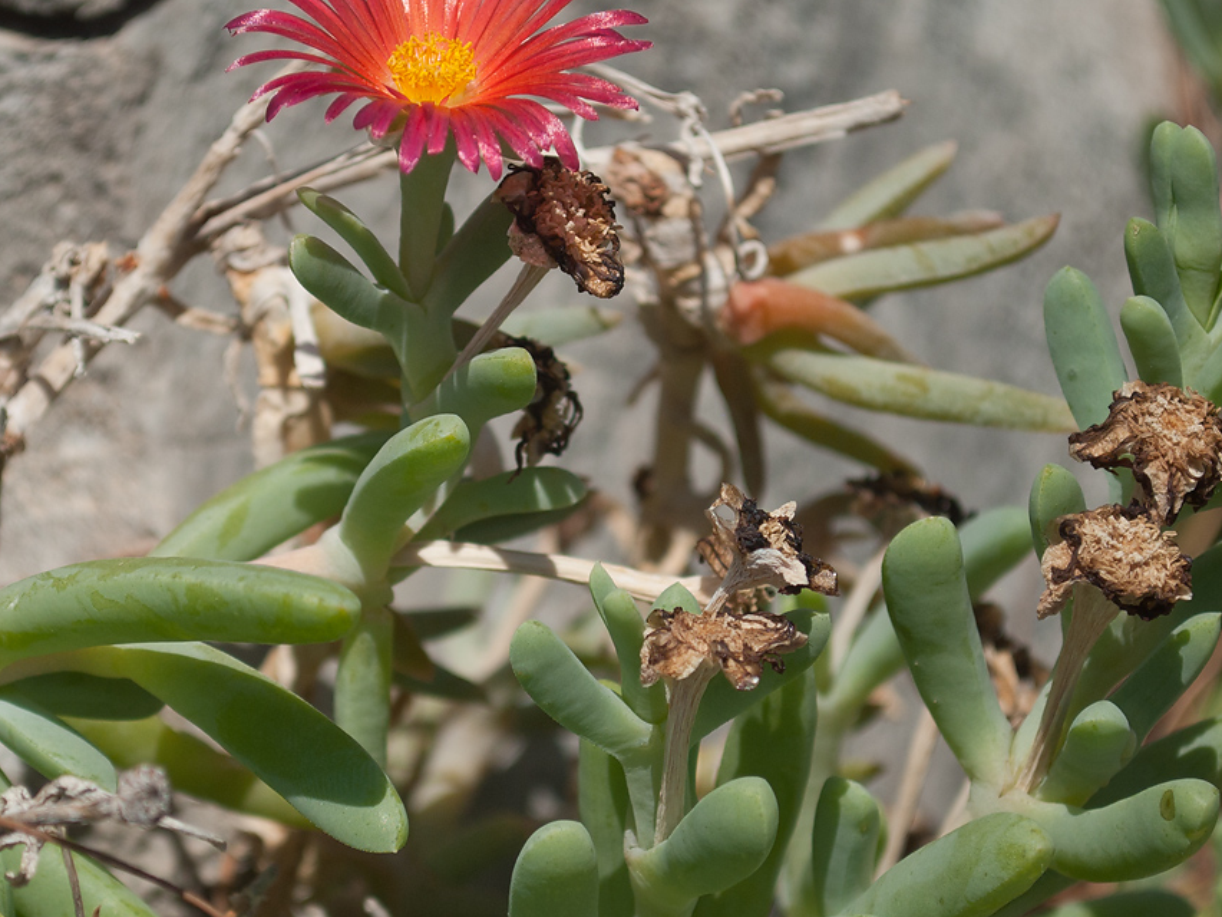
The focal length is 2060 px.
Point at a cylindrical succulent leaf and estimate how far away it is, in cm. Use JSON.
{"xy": [945, 645], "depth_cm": 19.6}
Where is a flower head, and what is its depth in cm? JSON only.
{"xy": [443, 36], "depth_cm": 20.0}
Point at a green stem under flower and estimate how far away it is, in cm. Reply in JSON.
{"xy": [423, 217], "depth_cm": 19.3}
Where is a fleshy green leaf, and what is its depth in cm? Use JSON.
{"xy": [267, 736], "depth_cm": 19.1}
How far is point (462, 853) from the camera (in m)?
0.250
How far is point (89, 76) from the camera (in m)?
0.261
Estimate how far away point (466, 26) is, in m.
0.199
